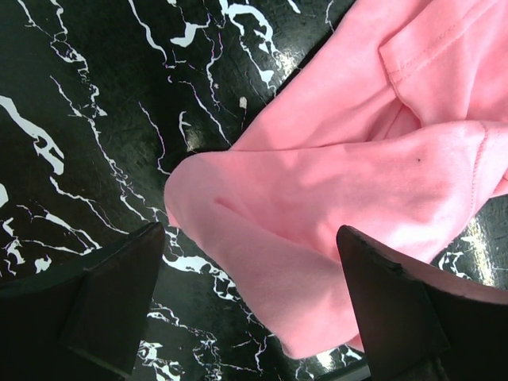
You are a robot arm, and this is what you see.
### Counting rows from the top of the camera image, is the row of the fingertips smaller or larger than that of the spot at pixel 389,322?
smaller

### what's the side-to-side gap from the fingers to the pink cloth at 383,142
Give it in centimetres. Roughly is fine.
8 cm right

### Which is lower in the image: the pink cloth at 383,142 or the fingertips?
the fingertips

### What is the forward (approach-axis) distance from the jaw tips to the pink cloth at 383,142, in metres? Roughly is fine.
0.06 m

